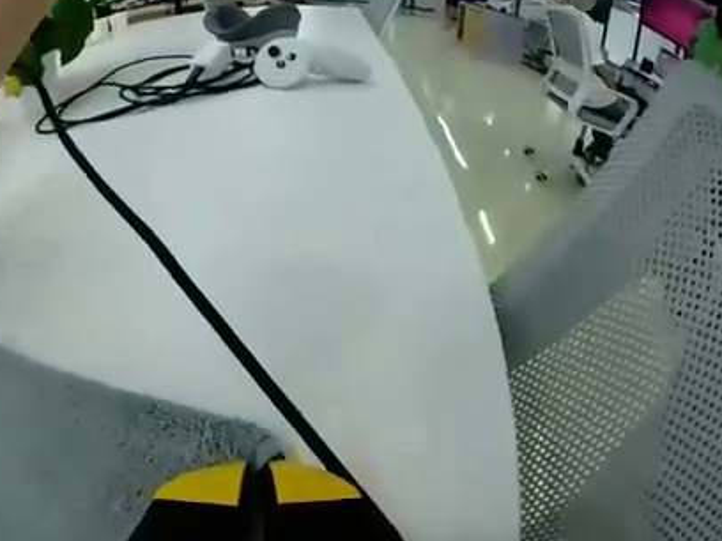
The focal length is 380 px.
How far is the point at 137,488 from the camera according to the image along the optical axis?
0.308ft

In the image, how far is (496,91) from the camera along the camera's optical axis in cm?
326.5

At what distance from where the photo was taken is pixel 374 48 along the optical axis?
23.77 inches

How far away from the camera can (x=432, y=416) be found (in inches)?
5.64

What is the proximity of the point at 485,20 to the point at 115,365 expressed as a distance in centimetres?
564.7

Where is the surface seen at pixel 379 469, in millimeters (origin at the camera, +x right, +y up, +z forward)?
(10, -72, 125)

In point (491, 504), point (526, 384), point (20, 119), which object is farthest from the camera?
point (20, 119)

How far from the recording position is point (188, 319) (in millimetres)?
159

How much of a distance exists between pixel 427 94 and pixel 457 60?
5.125 feet

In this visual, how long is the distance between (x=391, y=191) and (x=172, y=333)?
168 mm

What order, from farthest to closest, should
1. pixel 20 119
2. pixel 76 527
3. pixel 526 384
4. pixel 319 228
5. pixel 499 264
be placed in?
1. pixel 499 264
2. pixel 20 119
3. pixel 319 228
4. pixel 526 384
5. pixel 76 527

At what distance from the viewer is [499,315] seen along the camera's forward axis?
0.630 feet

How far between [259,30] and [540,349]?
1.803 feet

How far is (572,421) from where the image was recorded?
13.7cm

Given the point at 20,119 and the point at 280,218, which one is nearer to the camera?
the point at 280,218

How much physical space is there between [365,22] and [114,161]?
92.8 centimetres

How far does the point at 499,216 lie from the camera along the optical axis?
1.757 m

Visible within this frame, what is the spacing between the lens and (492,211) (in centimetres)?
178.6

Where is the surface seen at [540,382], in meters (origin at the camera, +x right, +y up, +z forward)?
(0.088, -0.050, 0.159)

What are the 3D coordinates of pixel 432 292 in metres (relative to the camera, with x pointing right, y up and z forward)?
(0.037, -0.011, 0.192)

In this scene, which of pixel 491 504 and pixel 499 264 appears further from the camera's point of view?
pixel 499 264

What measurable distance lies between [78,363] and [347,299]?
0.132 metres
